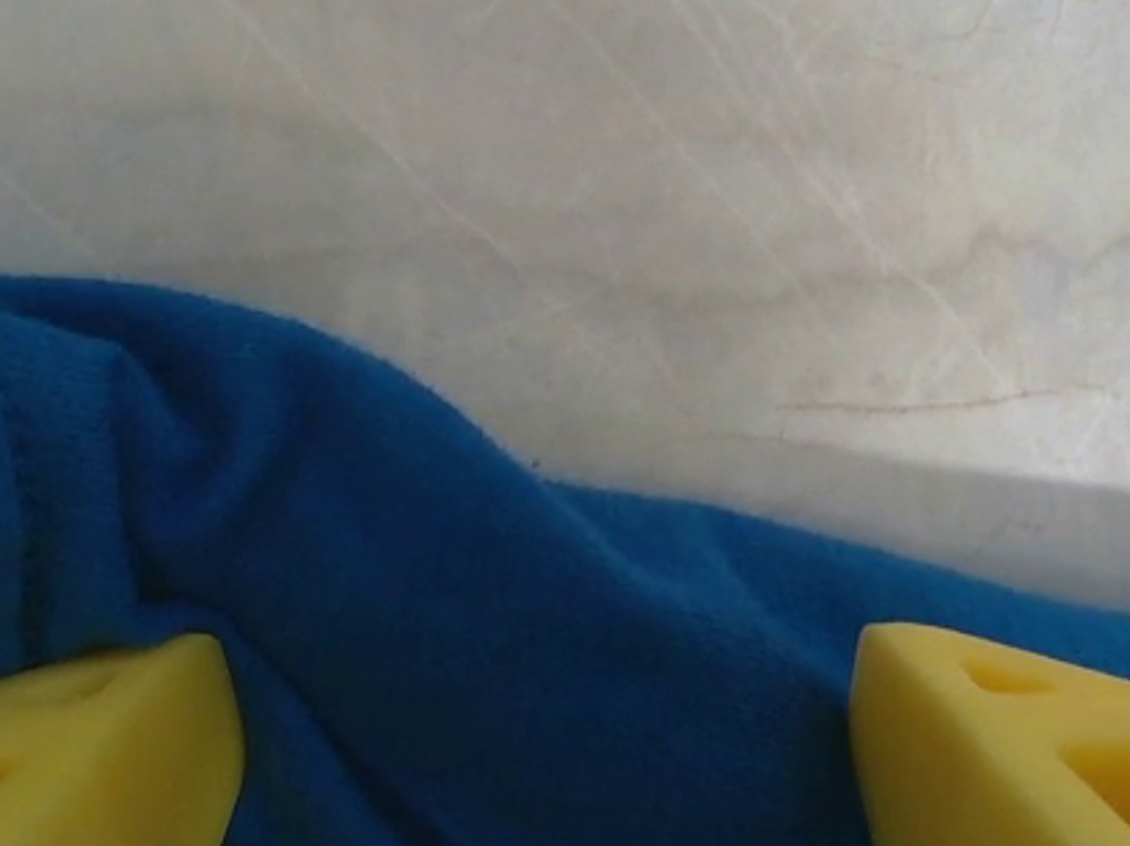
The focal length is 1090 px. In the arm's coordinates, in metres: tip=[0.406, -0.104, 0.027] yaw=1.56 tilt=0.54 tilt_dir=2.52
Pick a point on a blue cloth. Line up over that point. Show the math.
Blue cloth: pixel (544, 706)
Going straight down, the gripper lands at: (533, 685)
Error right in the image ~ 0.000 m
Error up in the image ~ -0.001 m
Image right, in the arm's axes = (cos(yaw), sin(yaw)) = (cos(1.56), sin(1.56)) = (0.011, 1.000)
Image up, in the arm's axes = (-sin(yaw), cos(yaw)) = (-1.000, 0.011)
Move = error right * image right + error up * image up = 0.000 * (0.011, 1.000) + (-0.001) * (-1.000, 0.011) = (0.001, 0.000) m
New position = tip + move = (0.406, -0.104) + (0.001, 0.000) = (0.407, -0.104) m
Distance to move = sqrt(0.001**2 + 0.000**2) = 0.001 m
Lined up to begin with (within 0.02 m)? 0.001 < 0.02, so yes
